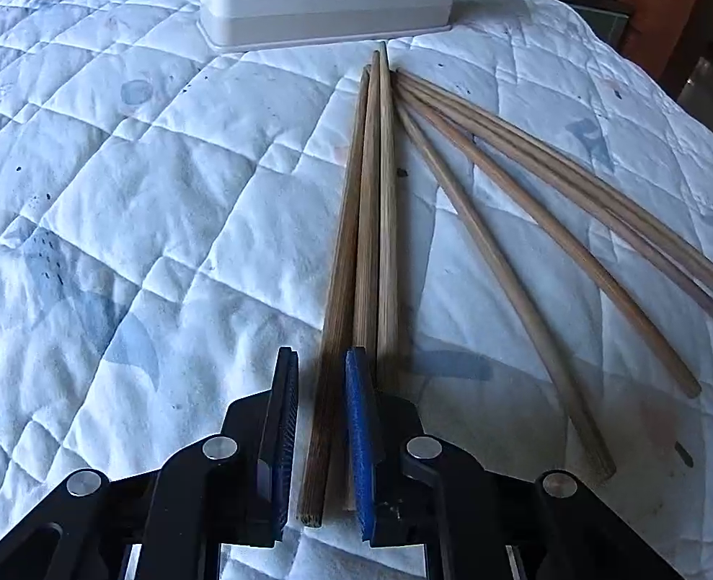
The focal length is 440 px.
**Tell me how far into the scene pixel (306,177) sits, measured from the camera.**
185 millimeters

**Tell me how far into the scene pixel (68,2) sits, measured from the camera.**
271 millimeters

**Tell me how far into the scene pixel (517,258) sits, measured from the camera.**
178 millimeters

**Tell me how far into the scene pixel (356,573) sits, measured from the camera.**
106 millimeters

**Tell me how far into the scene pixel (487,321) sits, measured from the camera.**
159 millimeters

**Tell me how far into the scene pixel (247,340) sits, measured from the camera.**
139 millimeters

